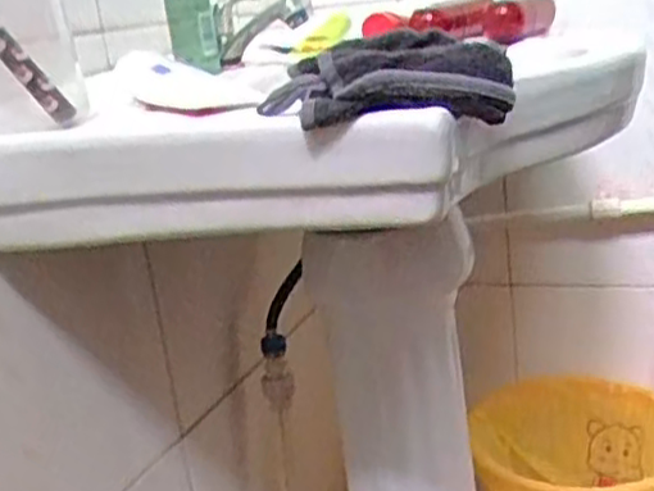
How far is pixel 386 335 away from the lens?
0.804 m

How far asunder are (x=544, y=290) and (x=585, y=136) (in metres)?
0.561

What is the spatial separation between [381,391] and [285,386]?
0.167 meters

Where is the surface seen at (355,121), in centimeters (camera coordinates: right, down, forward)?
(1.5, -6.6, 44.2)

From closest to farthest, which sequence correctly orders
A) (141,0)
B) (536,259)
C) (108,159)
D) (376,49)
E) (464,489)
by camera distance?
1. (376,49)
2. (108,159)
3. (141,0)
4. (464,489)
5. (536,259)

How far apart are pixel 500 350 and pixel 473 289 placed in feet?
0.345

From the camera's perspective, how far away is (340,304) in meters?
0.784

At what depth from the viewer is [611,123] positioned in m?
0.594

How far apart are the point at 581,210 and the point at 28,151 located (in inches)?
27.33

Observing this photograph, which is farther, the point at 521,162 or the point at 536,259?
the point at 536,259

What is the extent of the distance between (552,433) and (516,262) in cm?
24.1

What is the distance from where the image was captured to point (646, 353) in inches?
43.46

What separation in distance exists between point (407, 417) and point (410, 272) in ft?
0.508

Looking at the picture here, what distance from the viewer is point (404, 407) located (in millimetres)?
829

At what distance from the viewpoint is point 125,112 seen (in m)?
0.617

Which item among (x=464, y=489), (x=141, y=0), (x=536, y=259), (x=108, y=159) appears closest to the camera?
(x=108, y=159)

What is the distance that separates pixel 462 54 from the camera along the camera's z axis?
438mm

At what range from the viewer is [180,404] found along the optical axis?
0.858m

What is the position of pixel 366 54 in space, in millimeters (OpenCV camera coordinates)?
(22, -104, 455)

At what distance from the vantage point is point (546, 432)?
1.114 m

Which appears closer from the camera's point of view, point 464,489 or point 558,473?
point 464,489

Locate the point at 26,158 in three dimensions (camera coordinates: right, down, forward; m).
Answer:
(-0.191, -0.055, 0.544)

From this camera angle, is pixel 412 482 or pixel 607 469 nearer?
pixel 412 482
